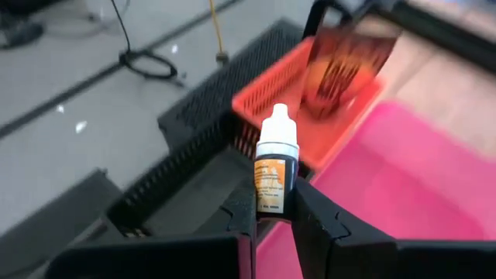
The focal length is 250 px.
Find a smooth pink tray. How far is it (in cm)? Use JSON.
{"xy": [414, 184], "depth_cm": 29.2}
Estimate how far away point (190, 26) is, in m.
1.694
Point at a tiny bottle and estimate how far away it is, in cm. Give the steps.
Location: (277, 149)
Endpoints: (256, 160), (297, 163)
Size in pixels = √((297 − 256)² + (163 − 160)²) = 41 px
Real size ≈ 1.6 cm
Distance = focal length × real size ÷ size in pixels = 250 × 1.6 ÷ 41 = 9.8 cm
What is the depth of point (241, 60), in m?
0.762
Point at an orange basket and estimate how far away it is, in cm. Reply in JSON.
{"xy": [277, 87], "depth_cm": 32.0}
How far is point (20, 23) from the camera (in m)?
1.527
